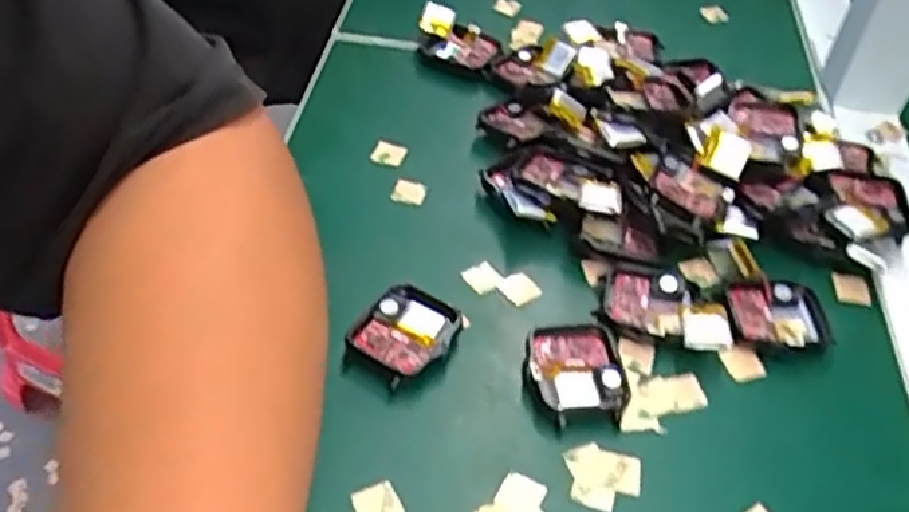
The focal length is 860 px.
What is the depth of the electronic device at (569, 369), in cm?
35.2
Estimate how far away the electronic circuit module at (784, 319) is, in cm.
37.8
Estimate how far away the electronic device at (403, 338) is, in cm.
36.2
